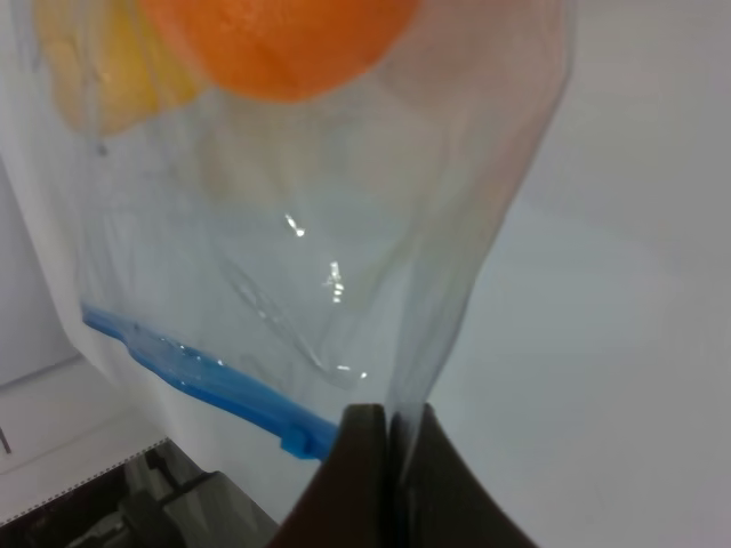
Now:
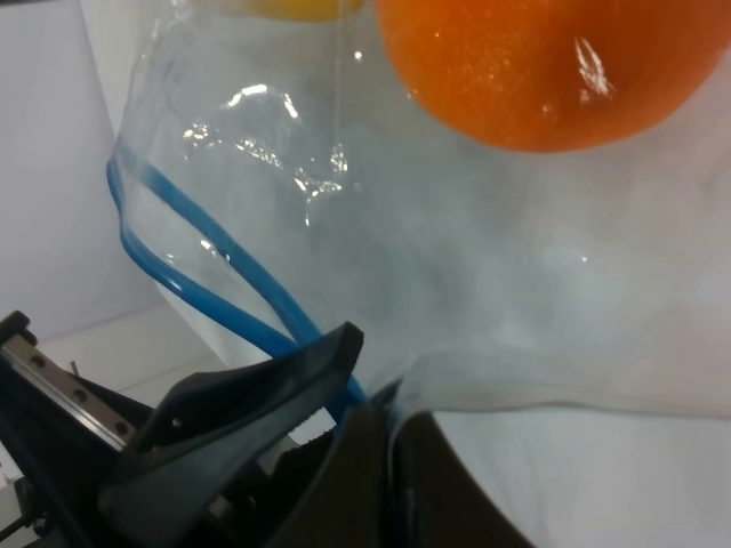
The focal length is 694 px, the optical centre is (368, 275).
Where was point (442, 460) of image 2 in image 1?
on the gripper
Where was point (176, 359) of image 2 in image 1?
[105, 413]
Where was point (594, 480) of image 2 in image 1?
hidden
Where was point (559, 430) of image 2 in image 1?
hidden
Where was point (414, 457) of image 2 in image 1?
on the gripper
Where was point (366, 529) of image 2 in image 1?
on the gripper
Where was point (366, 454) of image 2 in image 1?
on the gripper
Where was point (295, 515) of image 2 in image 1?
on the gripper
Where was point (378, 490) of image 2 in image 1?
on the gripper
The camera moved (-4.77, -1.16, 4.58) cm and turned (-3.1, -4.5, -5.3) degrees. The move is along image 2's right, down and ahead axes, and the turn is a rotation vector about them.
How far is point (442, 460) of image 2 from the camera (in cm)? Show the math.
Match in image 1: it moves with the camera, so can't triangulate
Depth ~ 9.6 cm
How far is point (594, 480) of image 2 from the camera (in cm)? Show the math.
Match in image 1: hidden, so can't triangulate
Depth ~ 25.2 cm
